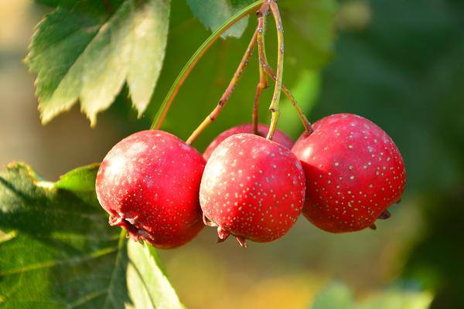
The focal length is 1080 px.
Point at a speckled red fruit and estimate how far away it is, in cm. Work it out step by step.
Pixel: (153, 188)
Endpoints: (128, 137), (179, 245)
Size in pixels = √((179 − 128)² + (245 − 137)²) = 119 px
Physical size ≈ 2.3 cm
Distance = focal length × physical size / size in pixels = 1080 × 2.3 / 119 = 20.9 cm
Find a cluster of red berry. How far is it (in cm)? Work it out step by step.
Pixel: (251, 183)
Endpoints: (98, 192), (402, 171)
Size in pixels = √((402 − 98)² + (192 − 171)²) = 305 px
Physical size ≈ 5.8 cm
Distance = focal length × physical size / size in pixels = 1080 × 5.8 / 305 = 20.5 cm
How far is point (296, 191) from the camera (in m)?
0.201
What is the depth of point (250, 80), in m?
0.272
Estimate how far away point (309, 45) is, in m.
0.276
